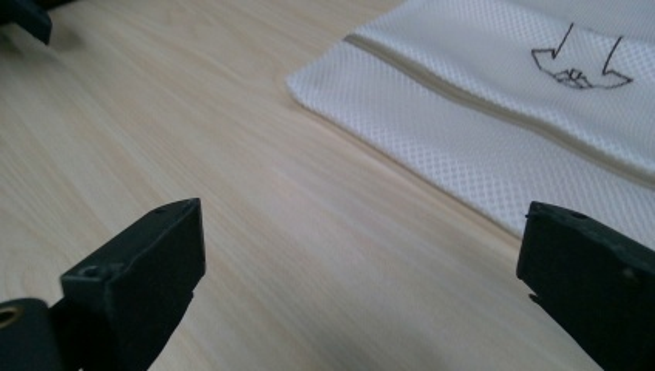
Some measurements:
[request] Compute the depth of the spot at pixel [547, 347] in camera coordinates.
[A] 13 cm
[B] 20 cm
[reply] A
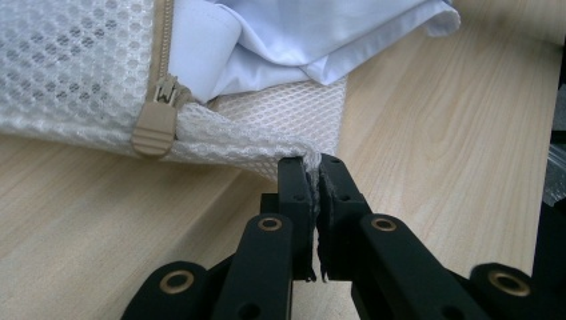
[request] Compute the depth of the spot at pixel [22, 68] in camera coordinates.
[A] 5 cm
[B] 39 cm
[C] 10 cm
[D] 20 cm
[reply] C
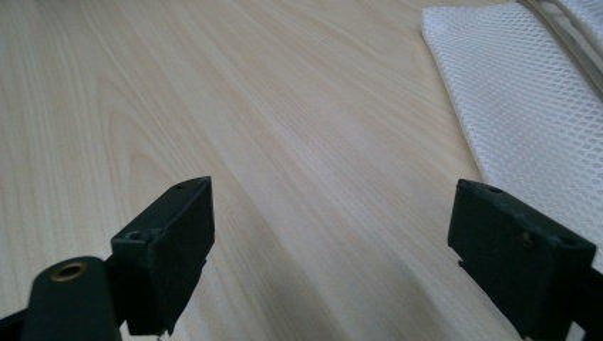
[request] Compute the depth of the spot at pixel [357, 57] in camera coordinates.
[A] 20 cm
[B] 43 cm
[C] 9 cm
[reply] A
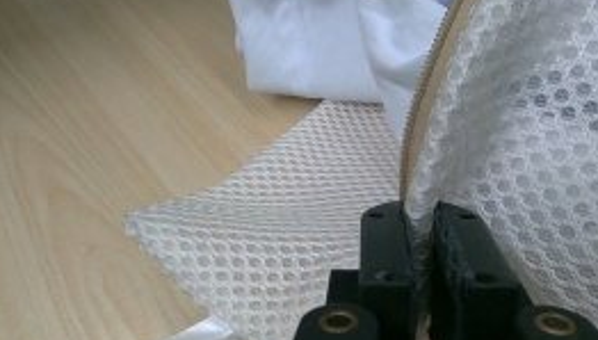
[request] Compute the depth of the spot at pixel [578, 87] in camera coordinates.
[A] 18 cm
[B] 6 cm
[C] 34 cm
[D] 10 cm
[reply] D
